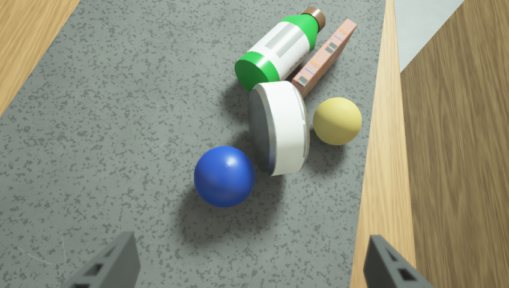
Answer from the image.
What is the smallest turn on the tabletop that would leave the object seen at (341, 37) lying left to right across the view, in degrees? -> Approx. 53°.
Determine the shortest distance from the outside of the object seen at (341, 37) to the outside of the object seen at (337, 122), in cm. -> Approx. 2.0 cm.
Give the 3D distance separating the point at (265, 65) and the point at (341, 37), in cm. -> Approx. 9.3 cm.
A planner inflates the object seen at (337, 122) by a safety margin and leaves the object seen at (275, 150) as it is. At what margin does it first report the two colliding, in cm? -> Approx. 2.9 cm.
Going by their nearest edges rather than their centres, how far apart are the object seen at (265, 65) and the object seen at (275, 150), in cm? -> Approx. 0.9 cm.
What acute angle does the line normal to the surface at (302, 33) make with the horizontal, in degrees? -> Approx. 65°.
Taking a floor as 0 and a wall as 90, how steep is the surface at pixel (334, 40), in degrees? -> Approx. 0°.
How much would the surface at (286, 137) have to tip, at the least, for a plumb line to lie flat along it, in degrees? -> Approx. 52°.
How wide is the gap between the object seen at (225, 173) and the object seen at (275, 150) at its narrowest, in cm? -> Approx. 0.8 cm.
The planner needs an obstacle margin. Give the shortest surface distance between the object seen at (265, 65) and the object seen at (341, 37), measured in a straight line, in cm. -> Approx. 1.1 cm.
